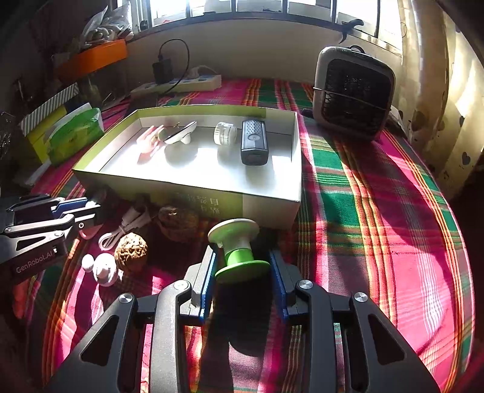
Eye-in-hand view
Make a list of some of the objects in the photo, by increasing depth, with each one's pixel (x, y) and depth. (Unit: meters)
- white cable: [132, 219], 0.137 m
- gray electronic device: [254, 152], 0.171 m
- green and white box: [206, 177], 0.179 m
- gray portable heater: [354, 90], 0.180 m
- white plastic cap: [225, 134], 0.194 m
- white power strip: [207, 82], 0.356 m
- white cable: [194, 73], 0.379 m

